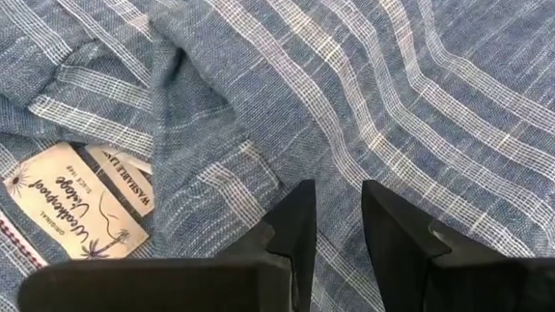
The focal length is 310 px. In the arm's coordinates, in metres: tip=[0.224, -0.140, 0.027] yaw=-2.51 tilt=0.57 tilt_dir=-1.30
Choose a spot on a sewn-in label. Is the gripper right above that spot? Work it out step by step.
Sewn-in label: at (86, 207)
Where the gripper would land: (330, 196)
Gap right in the picture: about -0.091 m
Gap up in the picture: about -0.004 m
Picture right, in the arm's axes = (cos(yaw), sin(yaw)) = (cos(-2.51), sin(-2.51)) = (-0.807, -0.590)
Picture up, in the arm's axes = (-sin(yaw), cos(yaw)) = (0.590, -0.807)
Move = gap right * picture right + gap up * picture up = -0.091 * (-0.807, -0.590) + (-0.004) * (0.590, -0.807) = (0.071, 0.057) m
Target = tip + move = (0.224, -0.140) + (0.071, 0.057) = (0.295, -0.083) m
Distance to move = sqrt(0.071^2 + 0.057^2) = 0.091 m
Lined up (within 0.02 m)? 0.091 >= 0.02, so no
